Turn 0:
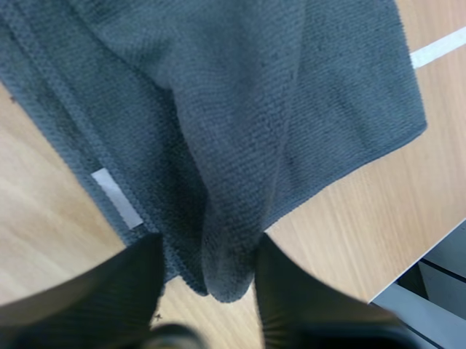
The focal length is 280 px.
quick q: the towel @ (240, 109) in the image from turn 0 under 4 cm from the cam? no
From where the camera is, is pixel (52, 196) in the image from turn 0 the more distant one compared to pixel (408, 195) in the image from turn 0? no
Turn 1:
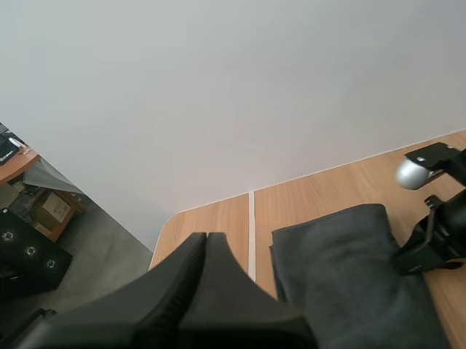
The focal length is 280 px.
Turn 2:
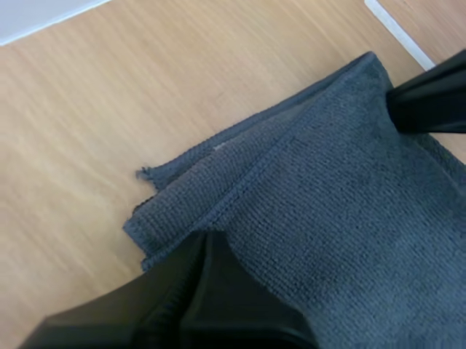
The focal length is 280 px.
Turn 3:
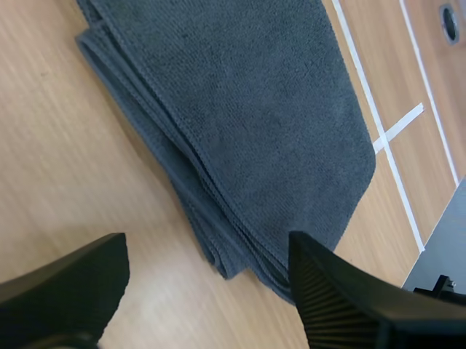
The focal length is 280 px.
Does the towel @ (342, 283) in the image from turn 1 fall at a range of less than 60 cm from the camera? yes
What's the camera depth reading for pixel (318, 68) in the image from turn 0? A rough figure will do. Around 15 cm.
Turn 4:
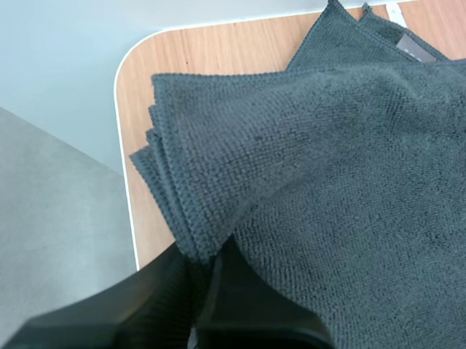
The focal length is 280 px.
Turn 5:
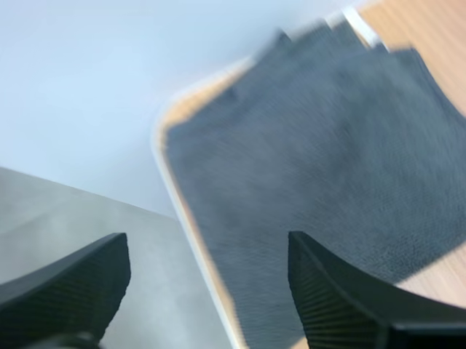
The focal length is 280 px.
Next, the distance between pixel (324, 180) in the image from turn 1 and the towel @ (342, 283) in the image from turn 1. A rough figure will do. About 21 cm.
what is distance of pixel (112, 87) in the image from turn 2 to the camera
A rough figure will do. I'd estimate 13 cm.
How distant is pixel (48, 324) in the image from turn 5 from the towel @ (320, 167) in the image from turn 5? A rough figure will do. It's about 20 cm.
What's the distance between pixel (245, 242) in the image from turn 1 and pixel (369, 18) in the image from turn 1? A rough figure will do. About 39 cm, straight-line.
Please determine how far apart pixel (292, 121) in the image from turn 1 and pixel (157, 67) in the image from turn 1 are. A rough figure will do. Just about 23 cm.
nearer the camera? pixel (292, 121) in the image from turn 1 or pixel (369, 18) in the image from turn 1 Pixel (369, 18) in the image from turn 1 is closest.
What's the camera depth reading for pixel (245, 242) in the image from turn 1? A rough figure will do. Roughly 50 cm.
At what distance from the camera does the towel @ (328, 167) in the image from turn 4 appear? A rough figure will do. About 17 cm.
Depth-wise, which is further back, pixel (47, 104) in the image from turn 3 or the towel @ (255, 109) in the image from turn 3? Looks like the towel @ (255, 109) in the image from turn 3.
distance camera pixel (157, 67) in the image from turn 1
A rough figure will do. I'd estimate 42 cm.
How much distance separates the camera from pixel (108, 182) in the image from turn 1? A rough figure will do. Depth: 59 cm.
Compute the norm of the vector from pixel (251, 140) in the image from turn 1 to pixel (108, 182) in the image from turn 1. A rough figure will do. Close to 32 cm.
